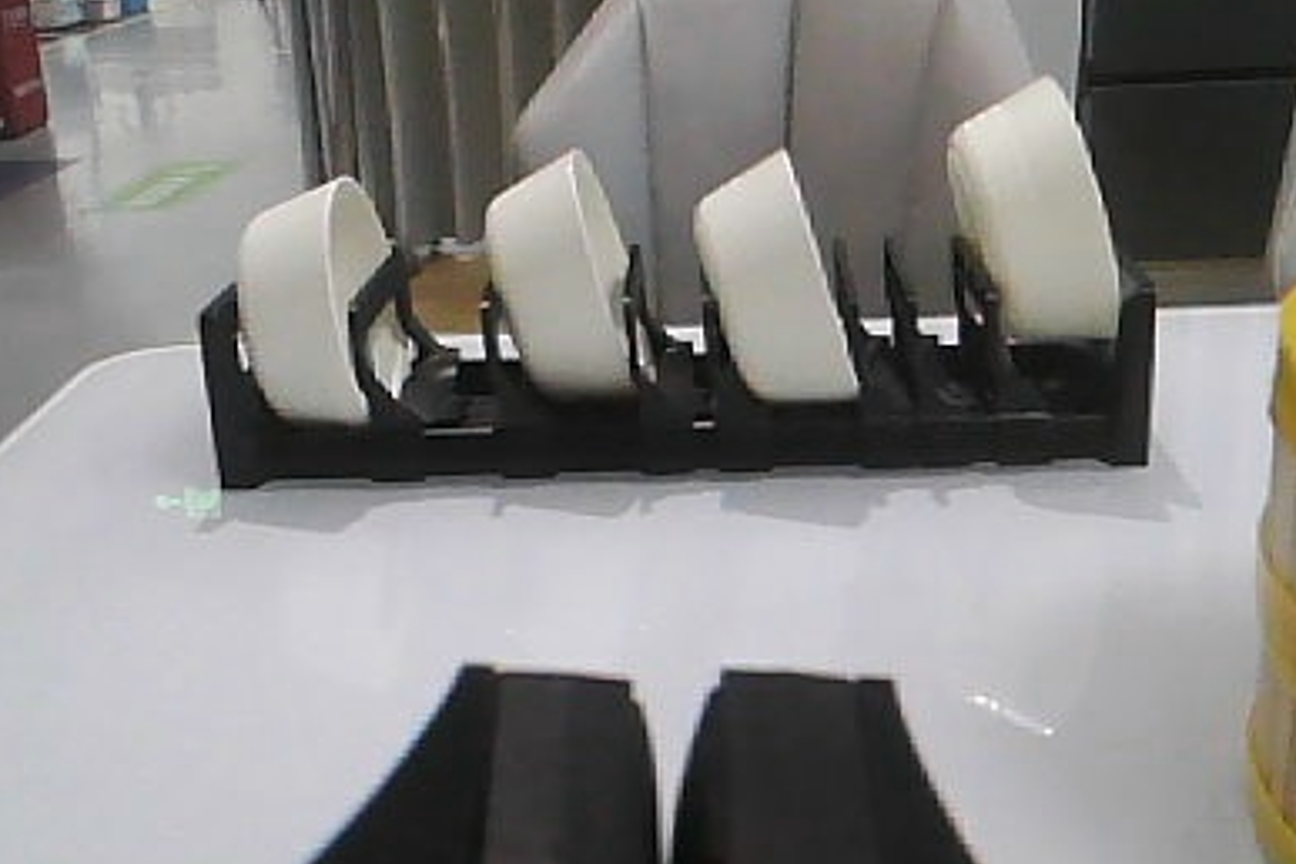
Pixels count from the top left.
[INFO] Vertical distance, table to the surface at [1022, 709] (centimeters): 0.0
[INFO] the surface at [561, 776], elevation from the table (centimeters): 20.8
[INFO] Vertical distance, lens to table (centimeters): 26.7
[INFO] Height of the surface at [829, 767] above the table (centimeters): 20.8
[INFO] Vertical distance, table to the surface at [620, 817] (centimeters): 20.7
